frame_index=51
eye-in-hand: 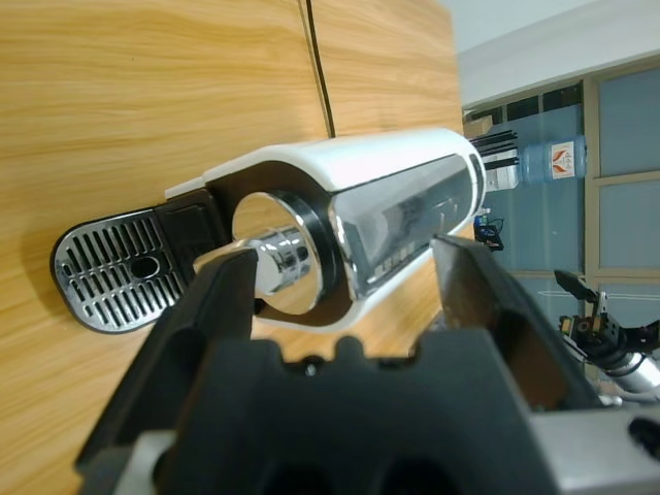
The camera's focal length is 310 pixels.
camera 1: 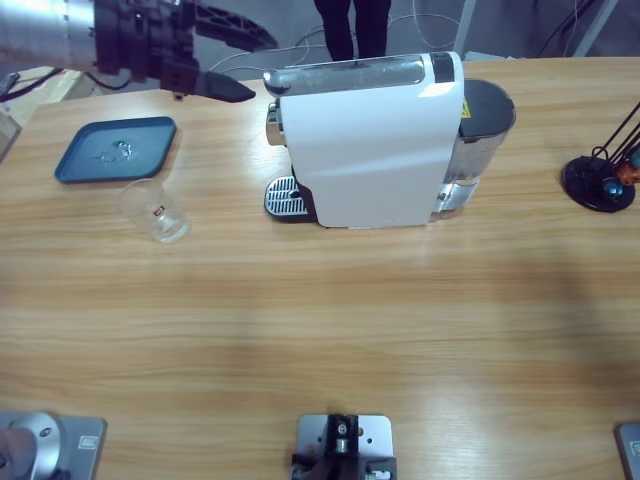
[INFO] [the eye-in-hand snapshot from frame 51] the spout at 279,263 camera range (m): 0.141
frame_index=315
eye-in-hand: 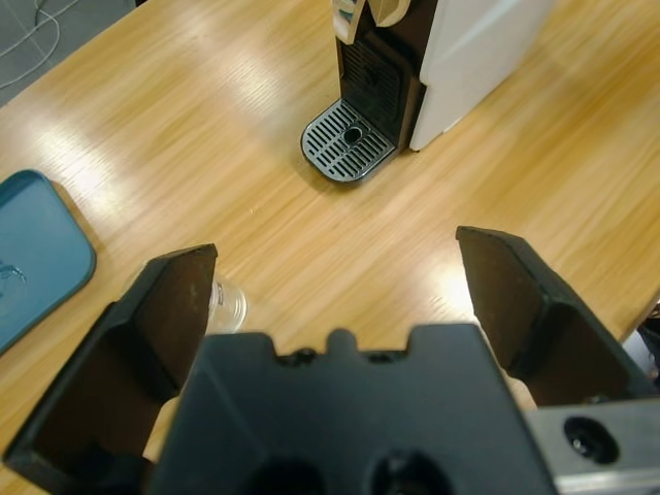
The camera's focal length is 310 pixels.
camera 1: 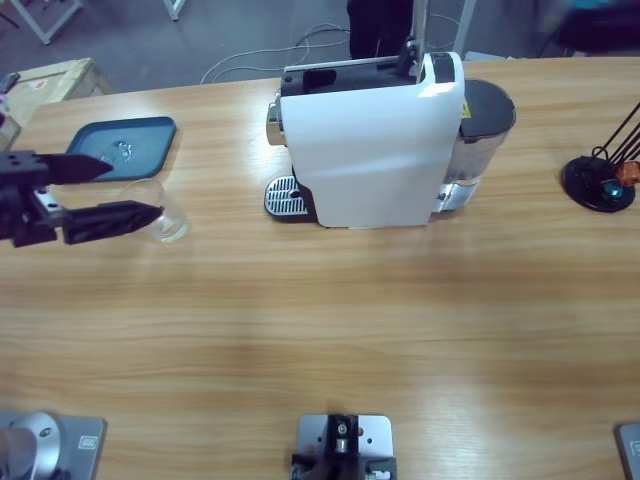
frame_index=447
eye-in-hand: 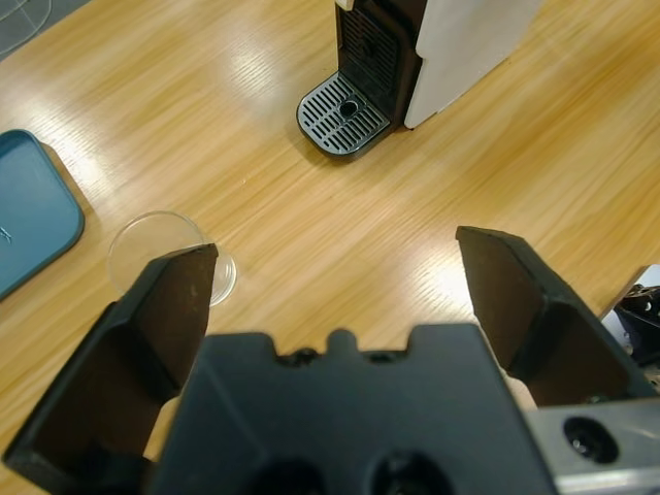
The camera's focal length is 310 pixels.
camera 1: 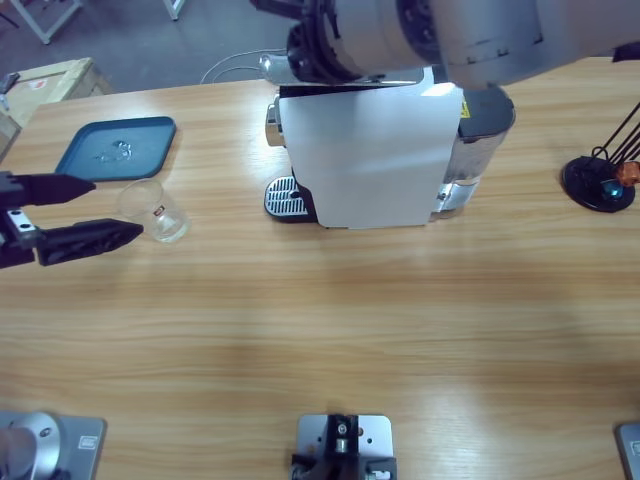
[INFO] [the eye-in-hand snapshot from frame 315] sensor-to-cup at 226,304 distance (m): 0.263
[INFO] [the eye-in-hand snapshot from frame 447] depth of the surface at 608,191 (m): 0.331
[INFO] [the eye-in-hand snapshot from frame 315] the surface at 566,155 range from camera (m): 0.333
